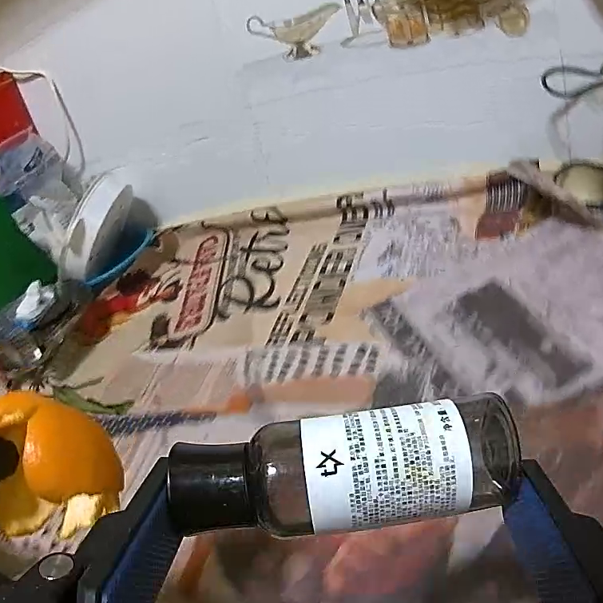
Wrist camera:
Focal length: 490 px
**Question:** The small dark bottle at 372,468 width? Reply in plain English.
**Answer:** A gripper closing on the small dark bottle at 372,468 needs an opening of about 25 mm.

**Question:** At what distance from the camera does the small dark bottle at 372,468 appear? Reply in plain English.
**Answer:** The estimated depth of the small dark bottle at 372,468 from the camera is 98 mm.

